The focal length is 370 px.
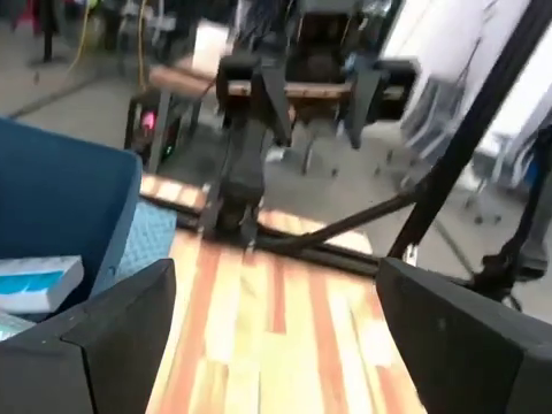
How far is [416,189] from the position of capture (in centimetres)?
74.0

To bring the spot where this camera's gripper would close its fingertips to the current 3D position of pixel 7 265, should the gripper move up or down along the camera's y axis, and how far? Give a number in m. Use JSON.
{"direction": "down", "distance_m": 0.053}

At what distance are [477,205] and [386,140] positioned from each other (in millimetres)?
1483

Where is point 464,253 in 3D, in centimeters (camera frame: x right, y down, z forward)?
(162.4, 40.5, 335.2)

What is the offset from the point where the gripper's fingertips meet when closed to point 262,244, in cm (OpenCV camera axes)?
(-3.1, 6.1, 69.7)

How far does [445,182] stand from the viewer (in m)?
0.718

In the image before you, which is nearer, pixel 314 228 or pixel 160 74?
pixel 314 228

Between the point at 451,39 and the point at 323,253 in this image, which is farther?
the point at 451,39

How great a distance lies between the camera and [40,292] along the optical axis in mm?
392

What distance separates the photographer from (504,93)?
2.060 feet

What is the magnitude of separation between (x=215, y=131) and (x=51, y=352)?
3.780 meters

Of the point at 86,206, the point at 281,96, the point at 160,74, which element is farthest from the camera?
the point at 160,74

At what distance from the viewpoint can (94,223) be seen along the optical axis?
43.5cm

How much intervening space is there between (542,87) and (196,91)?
3812 millimetres

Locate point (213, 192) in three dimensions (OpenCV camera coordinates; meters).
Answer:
(-0.153, -0.035, 0.893)

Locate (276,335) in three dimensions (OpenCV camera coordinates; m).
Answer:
(0.000, 0.209, 0.607)

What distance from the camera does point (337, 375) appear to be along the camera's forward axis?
0.577 meters

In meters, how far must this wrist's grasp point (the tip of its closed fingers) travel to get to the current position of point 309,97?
0.301

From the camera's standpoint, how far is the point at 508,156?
13.439 feet

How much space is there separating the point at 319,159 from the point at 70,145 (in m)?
3.972

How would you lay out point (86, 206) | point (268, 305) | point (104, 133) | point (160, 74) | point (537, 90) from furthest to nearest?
point (537, 90), point (104, 133), point (160, 74), point (268, 305), point (86, 206)

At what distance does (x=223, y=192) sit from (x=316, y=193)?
2.721 meters

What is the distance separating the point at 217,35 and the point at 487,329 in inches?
103.51

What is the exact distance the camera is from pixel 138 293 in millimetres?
77

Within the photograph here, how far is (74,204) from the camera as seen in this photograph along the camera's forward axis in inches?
16.83

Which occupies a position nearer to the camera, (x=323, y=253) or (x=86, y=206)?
(x=86, y=206)

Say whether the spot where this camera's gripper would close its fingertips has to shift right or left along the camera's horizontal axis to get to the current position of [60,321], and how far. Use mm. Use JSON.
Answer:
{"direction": "left", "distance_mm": 41}
